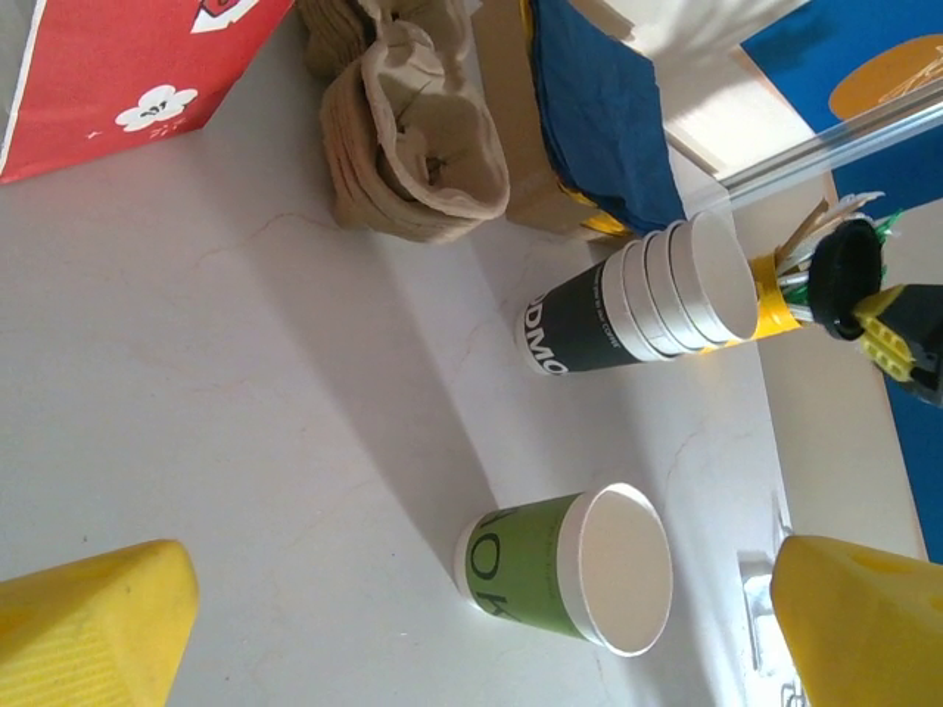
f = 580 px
the cup near (570, 566) tip-to-tip length = 5 in
the cup near (570, 566) measured width = 3 in
